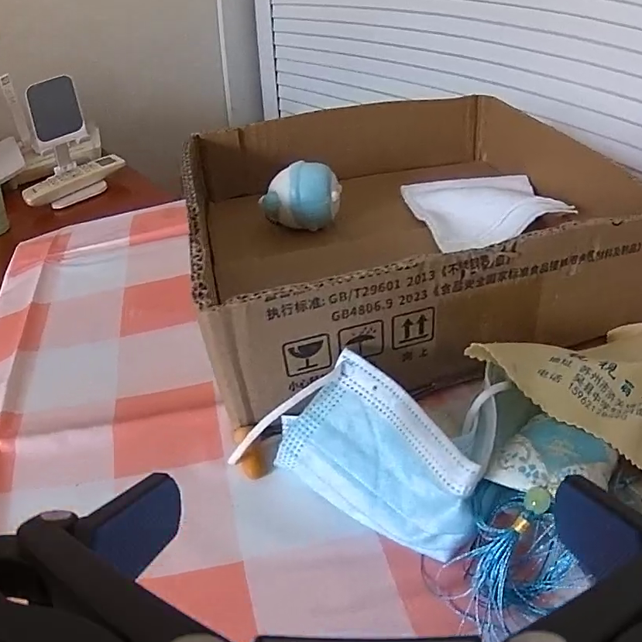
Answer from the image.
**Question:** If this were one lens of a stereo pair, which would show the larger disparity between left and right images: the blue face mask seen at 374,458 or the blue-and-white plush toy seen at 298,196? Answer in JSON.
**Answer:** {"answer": "the blue face mask"}

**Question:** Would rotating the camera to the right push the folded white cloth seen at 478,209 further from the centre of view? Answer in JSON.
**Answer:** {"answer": "no"}

